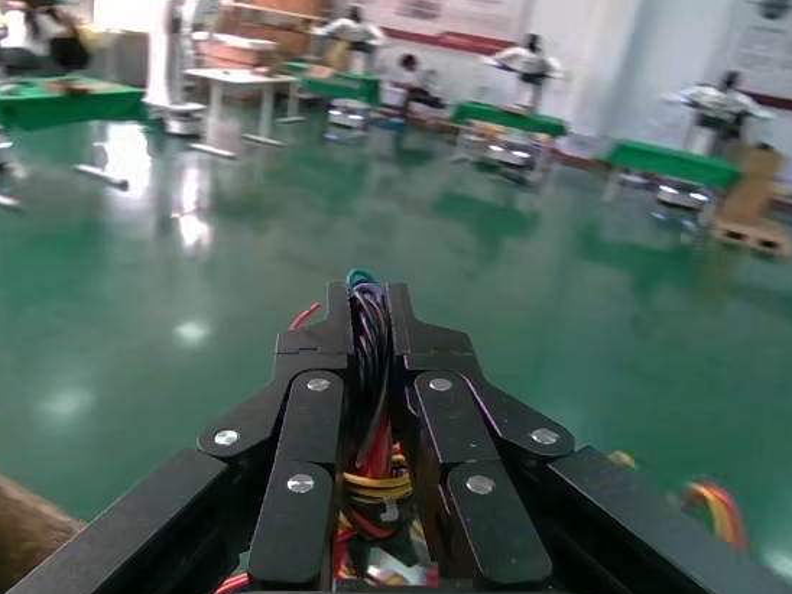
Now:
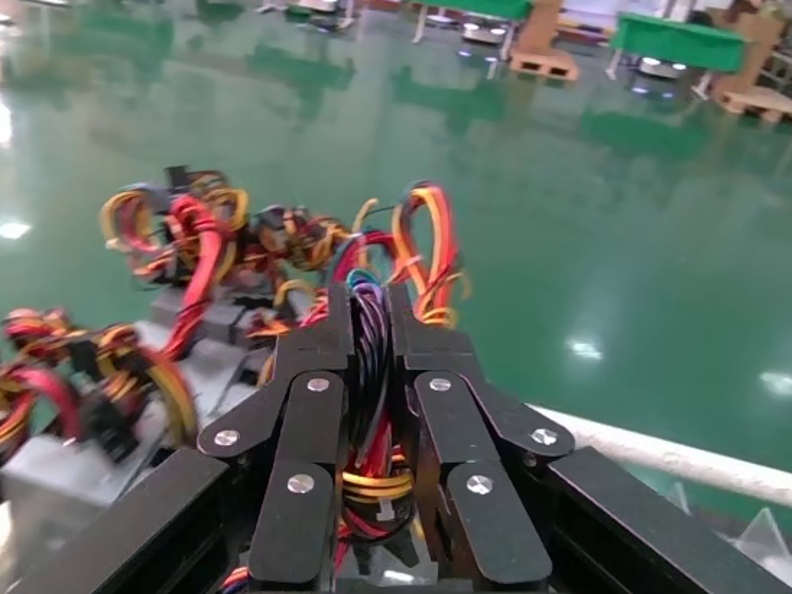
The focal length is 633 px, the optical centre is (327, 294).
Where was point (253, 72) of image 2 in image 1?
[437, 215]
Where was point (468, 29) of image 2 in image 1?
[665, 192]
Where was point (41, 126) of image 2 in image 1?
[239, 246]
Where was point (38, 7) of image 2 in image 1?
[256, 146]
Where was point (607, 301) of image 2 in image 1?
out of view
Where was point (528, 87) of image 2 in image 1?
[730, 256]
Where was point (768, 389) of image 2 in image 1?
out of view
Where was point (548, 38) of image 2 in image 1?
[757, 207]
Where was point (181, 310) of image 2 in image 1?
hidden
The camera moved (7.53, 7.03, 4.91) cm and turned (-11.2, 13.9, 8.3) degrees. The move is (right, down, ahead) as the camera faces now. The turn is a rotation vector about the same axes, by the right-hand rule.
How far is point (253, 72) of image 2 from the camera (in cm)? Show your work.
Match in image 1: (437, 215)
Lens distortion: small
Without the rotation = (437, 215) rotated by (11.2, -13.9, -8.3) degrees = (262, 81)
Parallax in x = 262 - 253 = 9 px, too small to triangulate
Depth ≈ 464.8 cm
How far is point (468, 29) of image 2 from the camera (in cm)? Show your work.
Match in image 1: (665, 192)
Lens distortion: small
Without the rotation = (665, 192) rotated by (11.2, -13.9, -8.3) degrees = (475, 38)
Parallax in y = 38 - 29 = 9 px, too small to triangulate
Depth ≈ 655.8 cm
